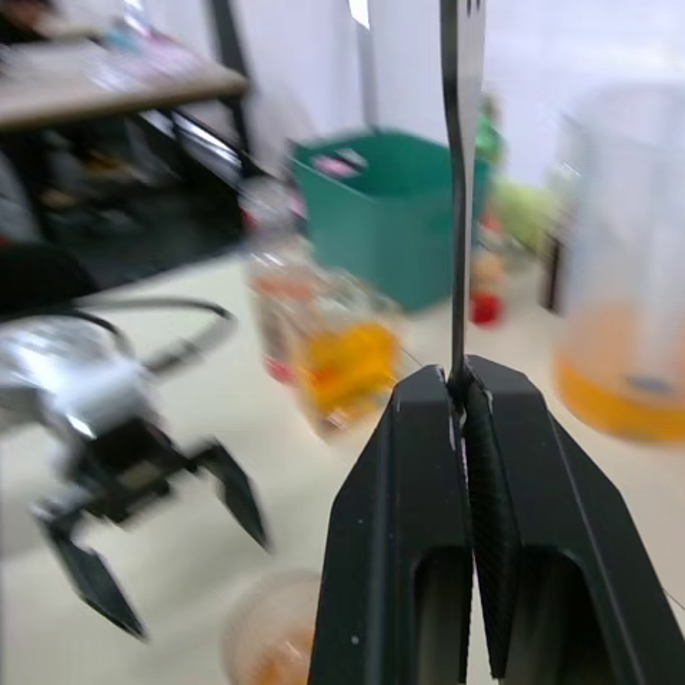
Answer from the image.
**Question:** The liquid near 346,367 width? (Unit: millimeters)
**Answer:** 89 mm

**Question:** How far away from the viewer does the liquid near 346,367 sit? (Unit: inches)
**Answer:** 18.9 in

